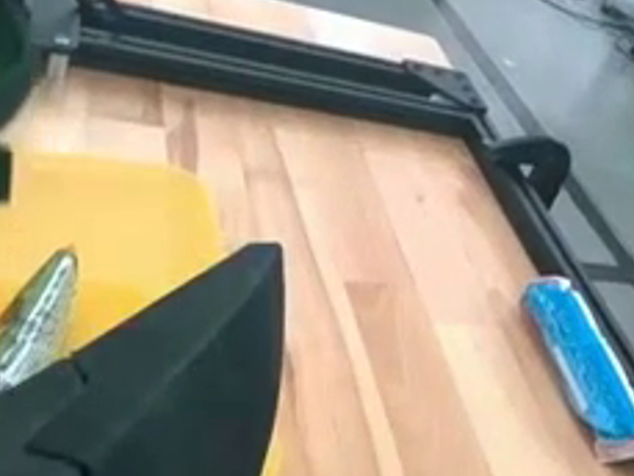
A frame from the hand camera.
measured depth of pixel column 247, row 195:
22.0 inches
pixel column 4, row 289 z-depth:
17.1 inches
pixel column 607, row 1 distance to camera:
160.4 inches
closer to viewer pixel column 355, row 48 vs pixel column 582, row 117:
Pixel column 355, row 48
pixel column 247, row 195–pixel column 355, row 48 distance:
10.1 inches
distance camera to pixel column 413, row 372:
18.8 inches
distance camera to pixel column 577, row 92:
128.1 inches
